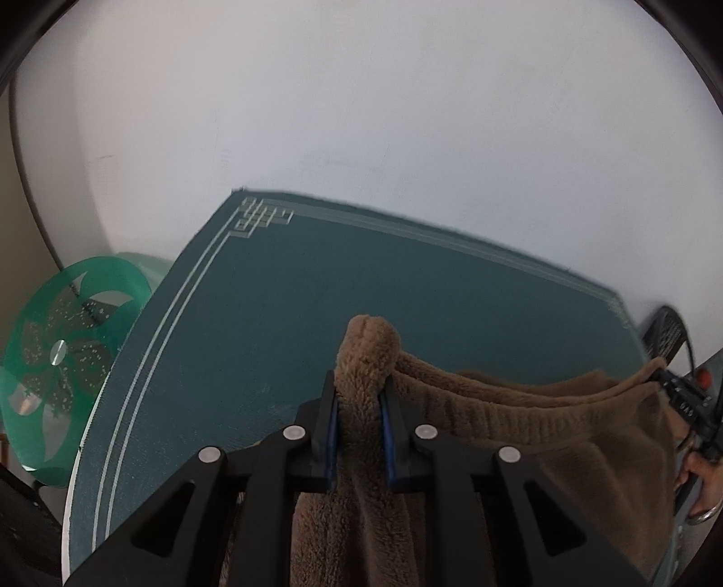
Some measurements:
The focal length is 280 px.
Query: Let me know how far beyond pixel (558, 255) pixel (150, 258) sits along the viewing direction.
A. 10.8cm B. 17.8cm
Result: A. 10.8cm
Query: How far away from the viewer does pixel (400, 421) sit?
A. 5.5cm B. 8.3cm C. 18.9cm D. 12.5cm
Result: B. 8.3cm
Query: For this image, determine the depth of pixel (141, 417).
A. 7.5cm B. 14.2cm C. 26.9cm D. 51.0cm
Result: B. 14.2cm
